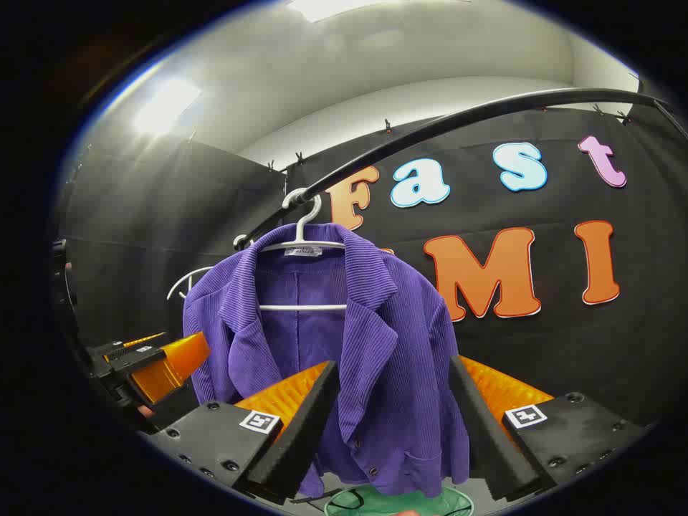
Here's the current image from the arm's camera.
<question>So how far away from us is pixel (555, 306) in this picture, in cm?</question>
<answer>~51.4 centimeters</answer>
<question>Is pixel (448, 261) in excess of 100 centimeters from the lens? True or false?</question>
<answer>false</answer>
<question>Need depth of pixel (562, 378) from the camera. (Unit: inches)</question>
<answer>~16.5 inches</answer>
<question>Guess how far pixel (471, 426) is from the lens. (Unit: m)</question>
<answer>~0.069 meters</answer>
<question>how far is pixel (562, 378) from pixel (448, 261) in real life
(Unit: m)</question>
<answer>~0.714 meters</answer>
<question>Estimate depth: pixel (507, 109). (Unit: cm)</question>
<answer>~10.5 centimeters</answer>
